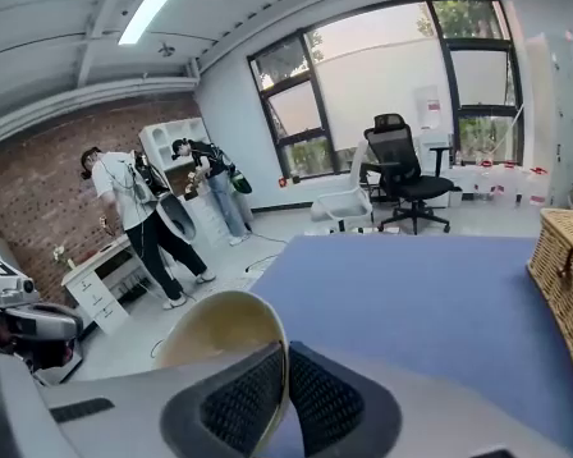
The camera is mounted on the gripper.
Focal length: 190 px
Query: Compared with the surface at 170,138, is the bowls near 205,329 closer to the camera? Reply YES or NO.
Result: YES
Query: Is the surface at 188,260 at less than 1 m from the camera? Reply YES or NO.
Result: NO
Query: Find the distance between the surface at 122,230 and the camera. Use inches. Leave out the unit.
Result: 86.6
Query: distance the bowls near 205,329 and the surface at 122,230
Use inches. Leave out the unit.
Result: 118.6
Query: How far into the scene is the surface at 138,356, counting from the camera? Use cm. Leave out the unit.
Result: 118.6
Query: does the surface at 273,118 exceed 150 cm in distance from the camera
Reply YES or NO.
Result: YES
